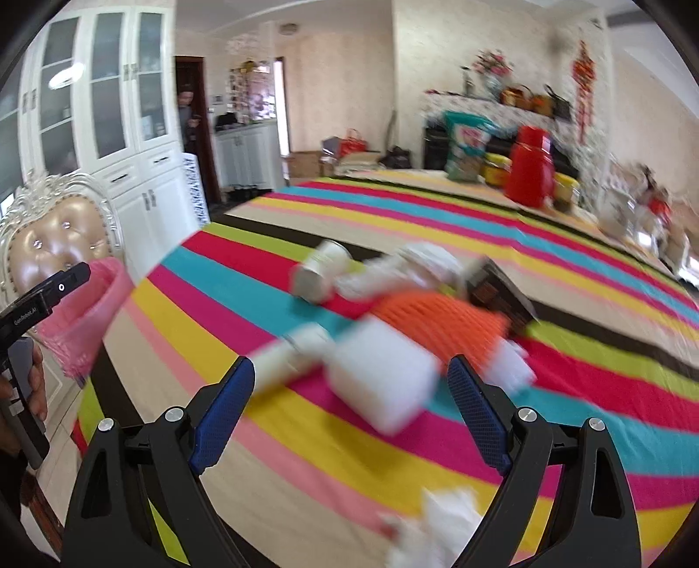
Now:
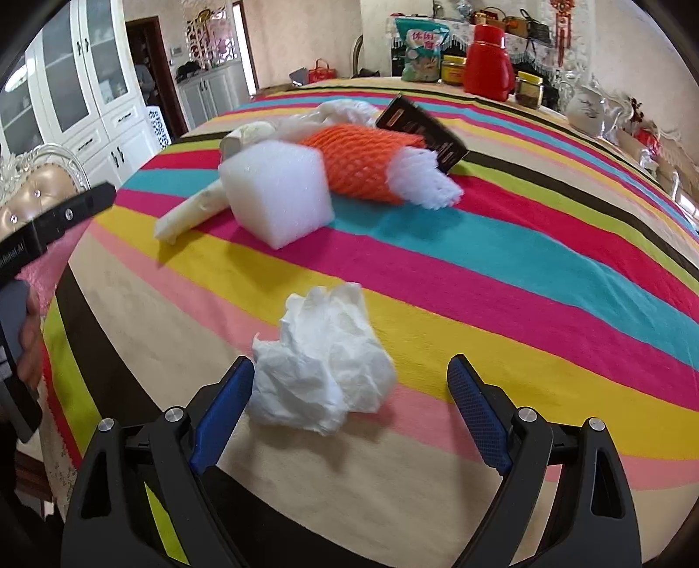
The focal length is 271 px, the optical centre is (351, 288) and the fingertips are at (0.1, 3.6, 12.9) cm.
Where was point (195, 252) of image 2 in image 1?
[287, 415]
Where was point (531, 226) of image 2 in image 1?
[577, 394]
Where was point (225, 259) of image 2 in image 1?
[326, 433]
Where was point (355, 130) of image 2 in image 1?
[454, 309]
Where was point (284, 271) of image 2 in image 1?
[391, 456]
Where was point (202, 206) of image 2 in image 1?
[293, 367]
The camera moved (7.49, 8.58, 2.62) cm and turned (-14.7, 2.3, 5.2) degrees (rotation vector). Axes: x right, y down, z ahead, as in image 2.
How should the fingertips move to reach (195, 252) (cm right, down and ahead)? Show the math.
Match in image 1: (287, 415)
Lens distortion: too large to triangulate
Estimated depth ≈ 19.6 cm
Right of the camera ≈ -12.9 cm
Down from the camera ≈ -3.0 cm
Offset = (right, down, depth) − fingertips = (-12.9, -3.0, 19.6) − (0.1, 3.6, 12.9) = (-13.0, -6.6, 6.7) cm
Is that point where the fingertips would close? no
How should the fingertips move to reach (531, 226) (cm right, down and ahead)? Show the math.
Match in image 1: (577, 394)
Lens distortion: too large to triangulate
Estimated depth ≈ 18.6 cm
Right of the camera ≈ 15.1 cm
Down from the camera ≈ -5.2 cm
Offset = (right, down, depth) − fingertips = (15.1, -5.2, 18.6) − (0.1, 3.6, 12.9) = (15.0, -8.8, 5.7) cm
Is that point where the fingertips would close? no
